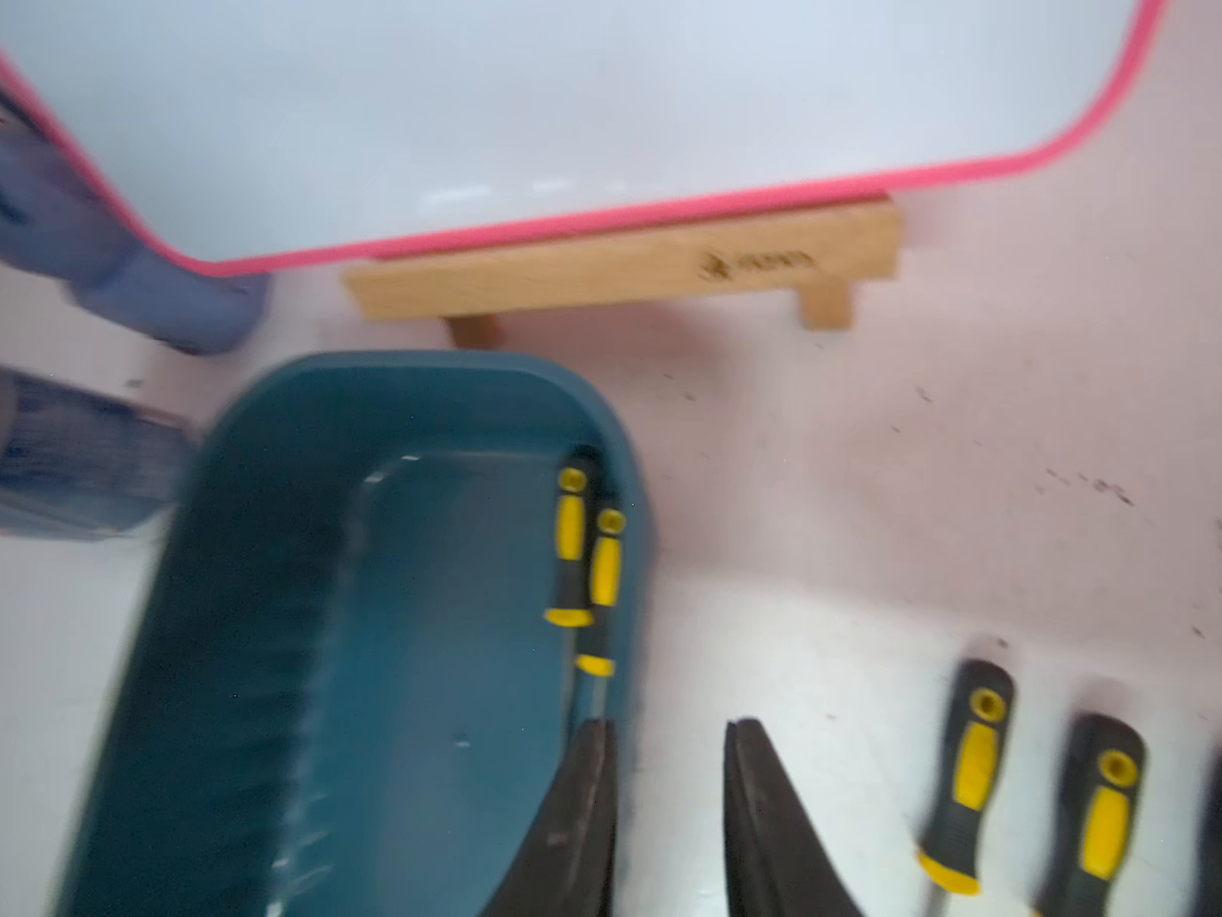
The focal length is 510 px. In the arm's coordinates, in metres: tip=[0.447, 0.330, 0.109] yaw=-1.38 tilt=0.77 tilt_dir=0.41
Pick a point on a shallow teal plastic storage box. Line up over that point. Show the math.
Shallow teal plastic storage box: pixel (334, 746)
Going straight down, the gripper lands at: (739, 689)
Offset right in the image ≈ -0.161 m
Offset up in the image ≈ -0.026 m
Image right, in the arm's axes = (cos(yaw), sin(yaw)) = (cos(-1.38), sin(-1.38)) = (0.190, -0.982)
Image up, in the arm's axes = (-sin(yaw), cos(yaw)) = (0.982, 0.190)
Move = offset right * image right + offset up * image up = -0.161 * (0.190, -0.982) + (-0.026) * (0.982, 0.190) = (-0.056, 0.153) m
New position = tip + move = (0.447, 0.330) + (-0.056, 0.153) = (0.391, 0.483) m
Length of the move = sqrt((-0.056)^2 + 0.153^2) = 0.163 m
Lined up already (within 0.02 m)? 0.163 >= 0.02, so no
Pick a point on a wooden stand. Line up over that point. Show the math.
Wooden stand: pixel (808, 250)
Going straight down, the gripper lands at: (739, 689)
Offset right in the image ≈ 0.029 m
Offset up in the image ≈ 0.122 m
Image right, in the arm's axes = (cos(yaw), sin(yaw)) = (cos(-1.38), sin(-1.38)) = (0.190, -0.982)
Image up, in the arm's axes = (-sin(yaw), cos(yaw)) = (0.982, 0.190)
Move = offset right * image right + offset up * image up = 0.029 * (0.190, -0.982) + 0.122 * (0.982, 0.190) = (0.125, -0.005) m
New position = tip + move = (0.447, 0.330) + (0.125, -0.005) = (0.572, 0.325) m
Length of the move = sqrt(0.125^2 + (-0.005)^2) = 0.125 m
Lined up already (within 0.02 m)? 0.125 >= 0.02, so no
